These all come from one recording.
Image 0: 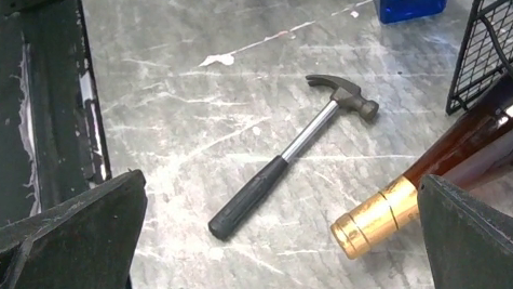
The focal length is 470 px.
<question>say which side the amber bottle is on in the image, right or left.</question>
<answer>Right</answer>
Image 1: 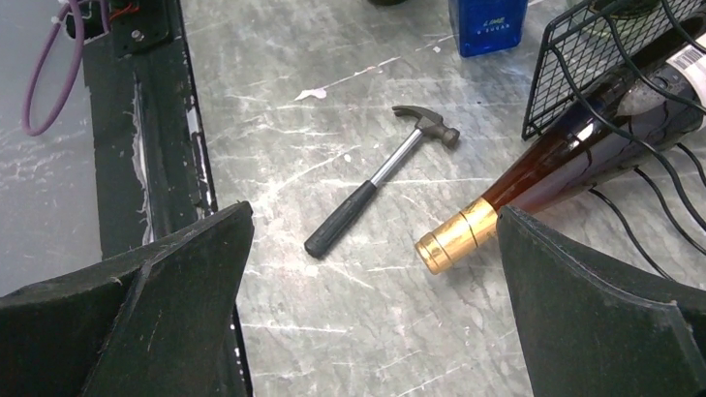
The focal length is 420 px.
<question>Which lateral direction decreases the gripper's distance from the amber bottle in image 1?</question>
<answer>Right</answer>
